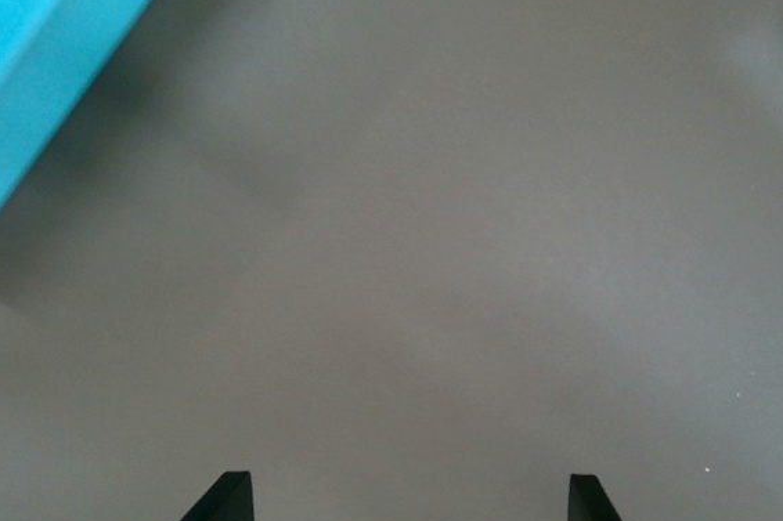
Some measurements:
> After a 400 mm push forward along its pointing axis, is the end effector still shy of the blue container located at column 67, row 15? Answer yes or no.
no
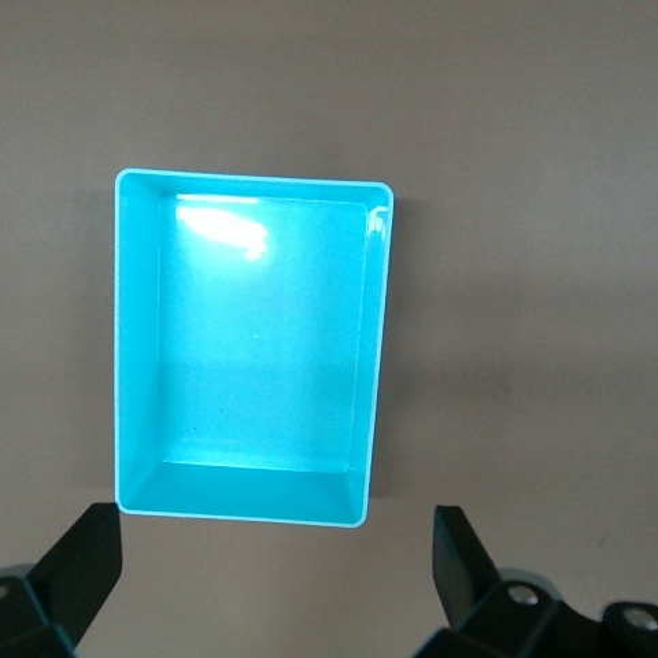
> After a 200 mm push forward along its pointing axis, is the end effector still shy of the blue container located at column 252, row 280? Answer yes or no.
yes
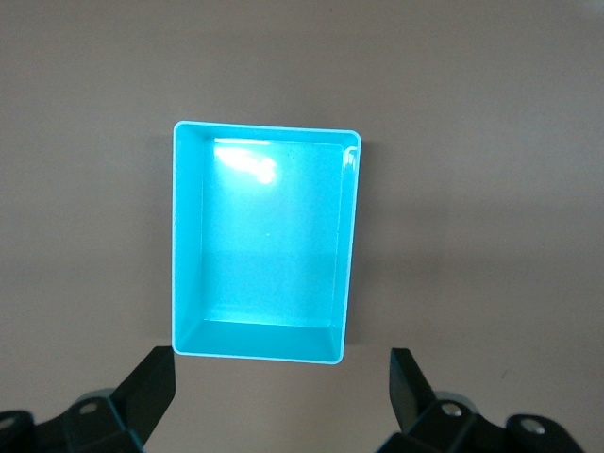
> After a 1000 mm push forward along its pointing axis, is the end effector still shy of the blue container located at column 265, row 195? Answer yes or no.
no
